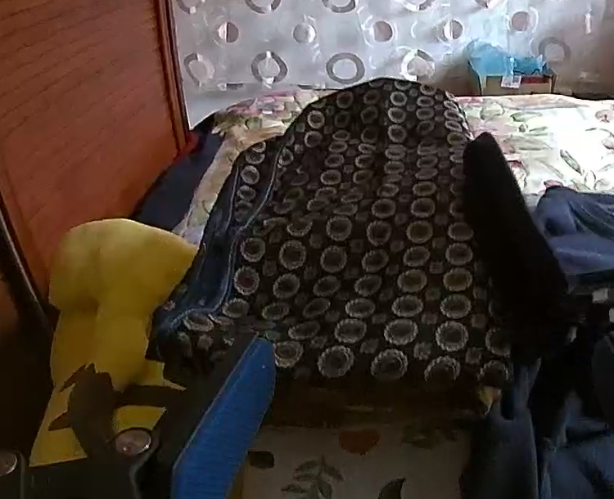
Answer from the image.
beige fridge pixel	not in this picture
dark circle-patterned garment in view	yes
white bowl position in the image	no white bowl in view
